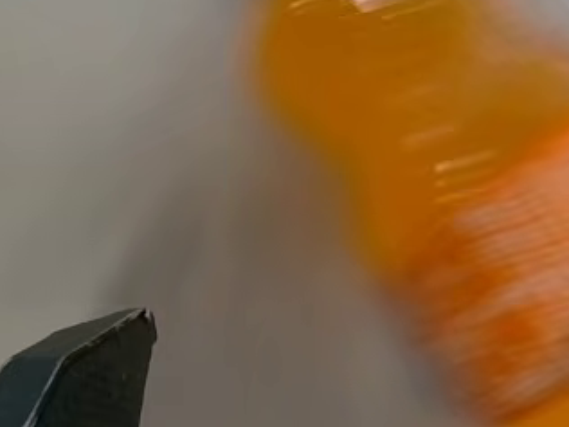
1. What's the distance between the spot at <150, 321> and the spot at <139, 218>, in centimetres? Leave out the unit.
4.5
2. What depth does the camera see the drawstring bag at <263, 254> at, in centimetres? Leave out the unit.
not in view
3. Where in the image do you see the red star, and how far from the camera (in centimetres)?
not in frame
